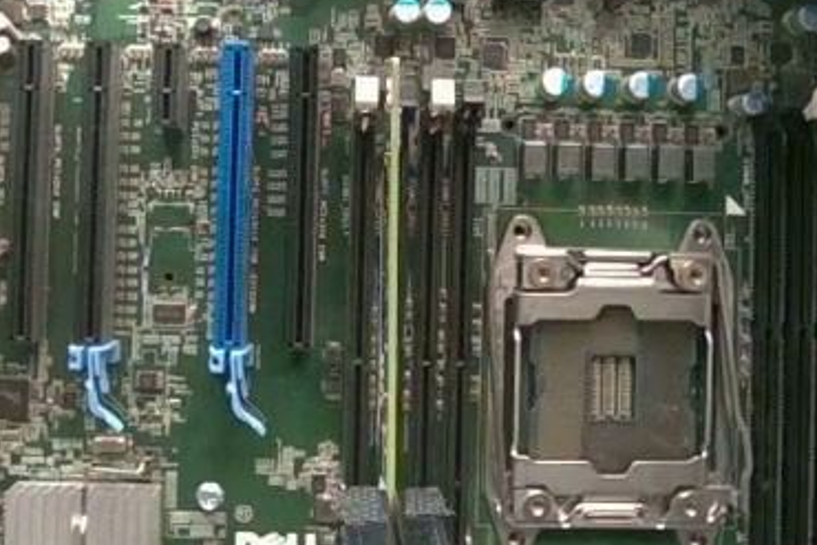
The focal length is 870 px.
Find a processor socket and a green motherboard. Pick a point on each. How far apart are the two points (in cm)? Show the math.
Processor socket: at (614, 378), depth ≈ 26.4 cm
Green motherboard: at (151, 294), depth ≈ 26.4 cm
Difference in the image plane ≈ 14.3 cm
Depth difference = 26.4 - 26.4 = 0.0 cm
Distance = sqrt(difference in the image plane^2 + depth difference^2) = sqrt(14.3^2 + 0.0^2) = 14.3 cm
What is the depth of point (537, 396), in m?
0.263
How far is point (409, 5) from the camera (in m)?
0.261
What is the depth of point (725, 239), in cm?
26.9
